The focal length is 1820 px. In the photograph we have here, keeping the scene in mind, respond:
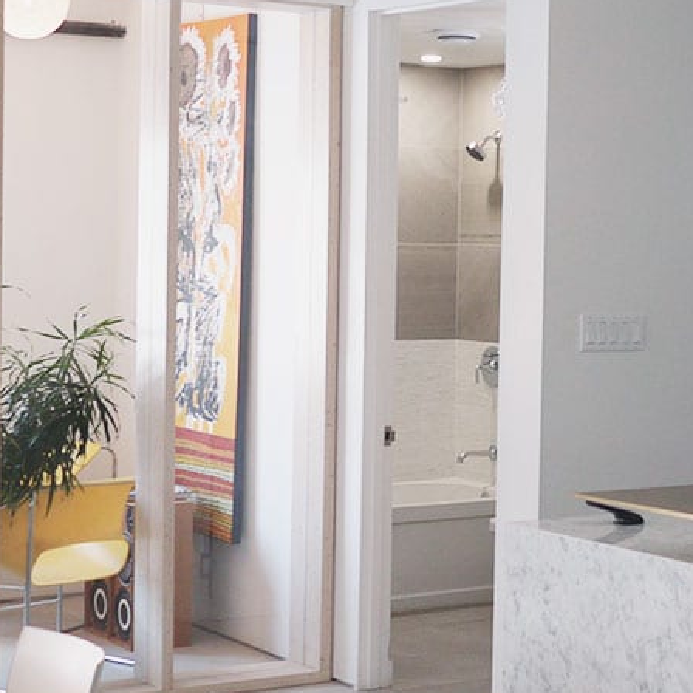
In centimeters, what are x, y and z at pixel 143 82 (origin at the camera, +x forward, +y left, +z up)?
(640, 72, 93)

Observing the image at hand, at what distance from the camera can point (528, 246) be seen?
5750mm

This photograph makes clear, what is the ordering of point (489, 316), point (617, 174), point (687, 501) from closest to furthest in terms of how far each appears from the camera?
point (687, 501), point (617, 174), point (489, 316)

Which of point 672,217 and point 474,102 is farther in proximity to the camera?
point 474,102

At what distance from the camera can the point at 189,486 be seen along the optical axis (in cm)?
667

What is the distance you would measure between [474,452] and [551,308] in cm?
362

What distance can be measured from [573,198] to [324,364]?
1.29 m

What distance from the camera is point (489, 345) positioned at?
9309mm

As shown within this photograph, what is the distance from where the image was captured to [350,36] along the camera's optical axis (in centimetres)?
659

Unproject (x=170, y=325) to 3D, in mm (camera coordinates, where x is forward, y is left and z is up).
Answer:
(6391, 616, 73)

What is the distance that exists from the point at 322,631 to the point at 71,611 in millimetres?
927

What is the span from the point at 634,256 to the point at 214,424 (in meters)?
1.76

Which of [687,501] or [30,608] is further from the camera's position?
[30,608]

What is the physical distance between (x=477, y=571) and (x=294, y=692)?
191 centimetres

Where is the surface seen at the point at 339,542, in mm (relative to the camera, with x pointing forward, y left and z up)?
(6644, 25, -713)

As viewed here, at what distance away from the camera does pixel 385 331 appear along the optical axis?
654 cm

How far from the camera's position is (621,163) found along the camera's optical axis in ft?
19.1

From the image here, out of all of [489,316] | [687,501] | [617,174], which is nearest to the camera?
[687,501]

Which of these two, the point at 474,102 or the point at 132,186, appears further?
the point at 474,102

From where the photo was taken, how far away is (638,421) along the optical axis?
5.93m

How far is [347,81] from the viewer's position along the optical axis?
660 cm

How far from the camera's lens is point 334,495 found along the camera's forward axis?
261 inches

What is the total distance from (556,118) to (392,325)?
1.20 meters
